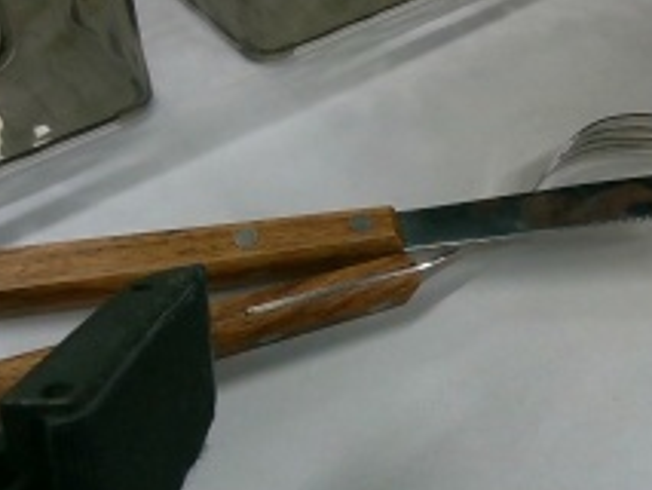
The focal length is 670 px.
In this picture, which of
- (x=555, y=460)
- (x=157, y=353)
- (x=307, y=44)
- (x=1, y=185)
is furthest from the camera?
(x=307, y=44)

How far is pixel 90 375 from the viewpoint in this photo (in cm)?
7.1

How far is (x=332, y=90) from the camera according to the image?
21.8 cm

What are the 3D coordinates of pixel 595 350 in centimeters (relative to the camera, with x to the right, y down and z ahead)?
(6.7, 2.6, 15.7)

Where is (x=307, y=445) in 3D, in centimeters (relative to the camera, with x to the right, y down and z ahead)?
(-0.4, 4.3, 14.3)

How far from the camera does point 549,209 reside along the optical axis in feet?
0.541

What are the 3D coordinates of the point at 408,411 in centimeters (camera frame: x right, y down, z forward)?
(1.9, 3.7, 14.8)

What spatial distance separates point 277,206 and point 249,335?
1.93 inches

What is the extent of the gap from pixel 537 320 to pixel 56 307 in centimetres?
11.5

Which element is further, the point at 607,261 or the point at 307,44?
the point at 307,44

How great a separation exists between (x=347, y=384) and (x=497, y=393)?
3.5 cm

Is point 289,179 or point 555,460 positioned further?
point 289,179

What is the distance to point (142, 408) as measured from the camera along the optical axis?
0.251ft

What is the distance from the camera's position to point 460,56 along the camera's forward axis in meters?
0.232

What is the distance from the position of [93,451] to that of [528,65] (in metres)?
0.207

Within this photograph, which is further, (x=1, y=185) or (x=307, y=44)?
(x=307, y=44)

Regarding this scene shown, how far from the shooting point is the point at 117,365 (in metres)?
0.073

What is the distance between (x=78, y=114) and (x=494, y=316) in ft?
0.415

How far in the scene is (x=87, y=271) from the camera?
0.158 metres

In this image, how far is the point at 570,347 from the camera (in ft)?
0.519

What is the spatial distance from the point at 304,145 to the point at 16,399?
14.4cm

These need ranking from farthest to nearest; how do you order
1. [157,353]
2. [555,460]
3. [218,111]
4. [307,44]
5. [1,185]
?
[307,44]
[218,111]
[1,185]
[555,460]
[157,353]

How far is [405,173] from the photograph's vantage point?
19.6 cm
